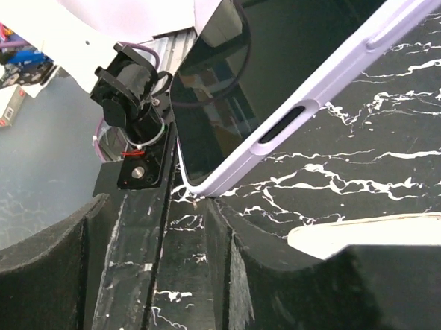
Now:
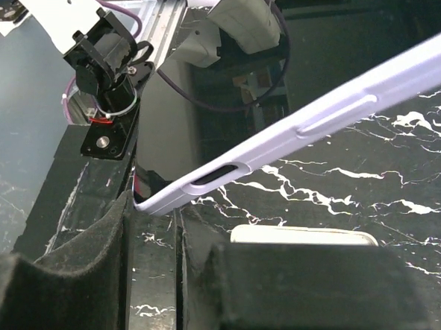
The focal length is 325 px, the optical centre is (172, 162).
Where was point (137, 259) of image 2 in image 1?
[192, 282]
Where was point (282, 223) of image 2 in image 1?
[341, 218]
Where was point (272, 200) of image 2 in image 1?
[324, 198]
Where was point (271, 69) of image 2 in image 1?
moved
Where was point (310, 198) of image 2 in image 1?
[365, 188]
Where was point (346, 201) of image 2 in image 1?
[407, 184]
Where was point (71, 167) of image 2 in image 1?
[110, 203]
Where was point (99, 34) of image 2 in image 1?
[119, 67]
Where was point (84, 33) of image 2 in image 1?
[105, 68]
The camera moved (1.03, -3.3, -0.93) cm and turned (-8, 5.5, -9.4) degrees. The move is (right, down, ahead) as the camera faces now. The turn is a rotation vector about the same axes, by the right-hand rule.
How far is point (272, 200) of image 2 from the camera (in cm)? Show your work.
Match in image 1: (324, 198)
Lens distortion: small
Without the rotation = (324, 198) rotated by (8, -5.5, 9.4) degrees = (282, 173)
Disparity in y = 173 - 200 = -27 px
Pixels from centre = 173 - 162 = 11 px
Depth = (focal length · move down - pixels from centre · move ahead) / disparity = (325 · (-3.3) - 11 · (-0.93)) / (-27) = (-1072.5 - (-10.23)) / (-27) = -1062.27 / (-27) = 39.3 cm
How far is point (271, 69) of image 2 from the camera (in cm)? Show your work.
Match in image 1: it moved, so can't triangulate
Depth by eye ≈ 8.3 cm
